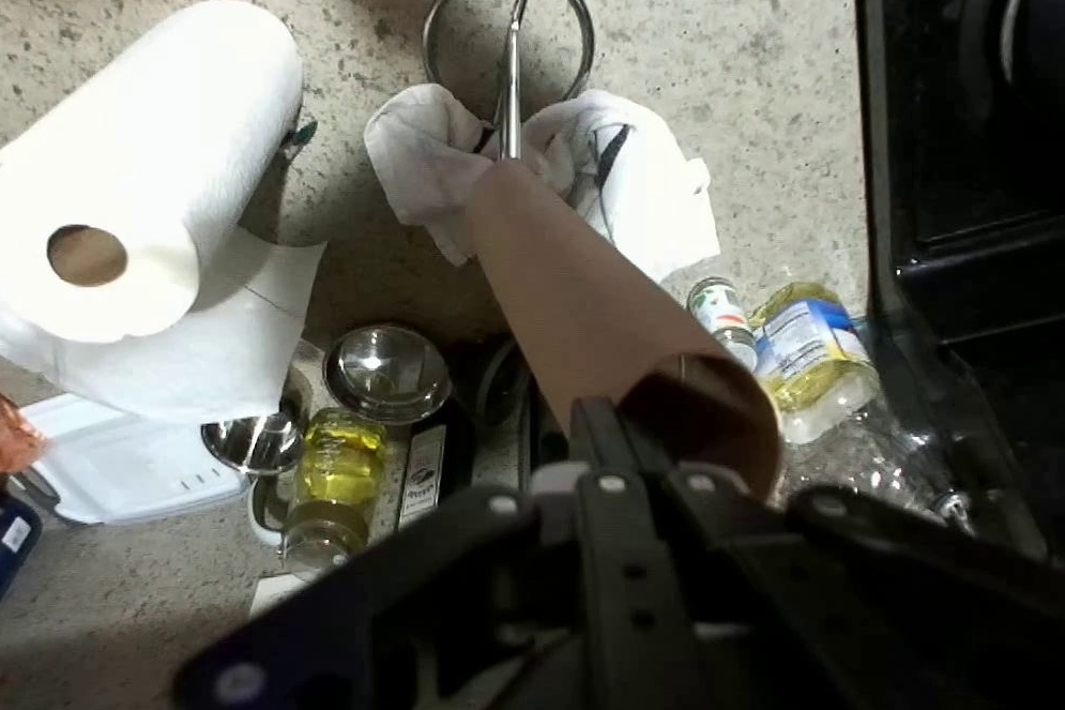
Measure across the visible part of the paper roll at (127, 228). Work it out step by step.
Physical size ≈ 22.2 cm
Edges: (108, 65), (150, 417)
Apparent size = √((150 - 108)² + (417 - 65)²) = 354 px
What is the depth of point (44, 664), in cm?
82.4
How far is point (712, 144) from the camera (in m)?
0.657
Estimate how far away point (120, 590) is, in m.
0.871
